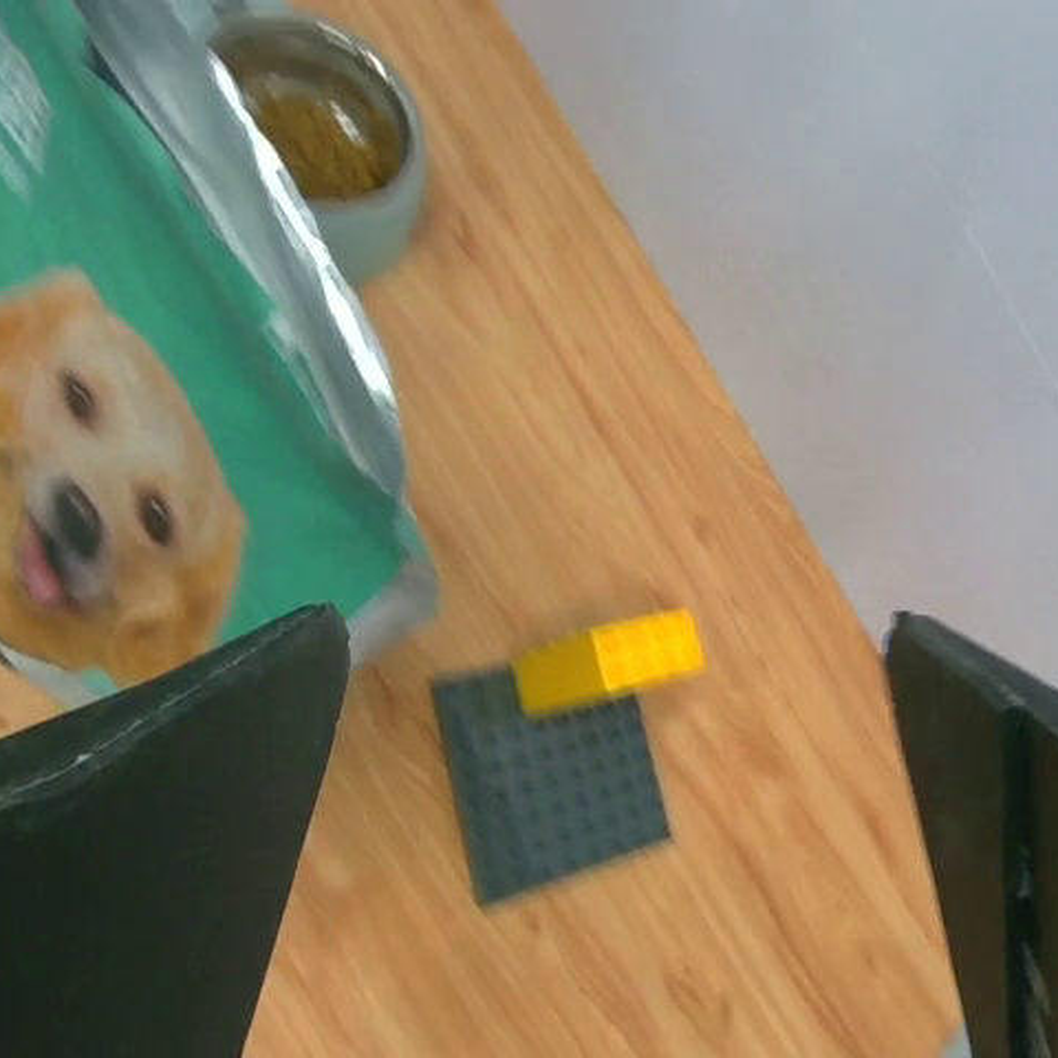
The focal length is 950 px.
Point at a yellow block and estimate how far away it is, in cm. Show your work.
Location: (640, 651)
Edges: (599, 626), (616, 695)
Span in pixels = √((616 − 599)² + (695 − 626)²) = 71 px
Physical span ≈ 3.6 cm
Depth = focal length × physical span / span in pixels = 950 × 3.6 / 71 = 48.2 cm
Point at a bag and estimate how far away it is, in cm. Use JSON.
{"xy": [95, 373], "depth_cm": 23.2}
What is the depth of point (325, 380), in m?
0.180
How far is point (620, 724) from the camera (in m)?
0.588
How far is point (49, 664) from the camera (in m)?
0.268
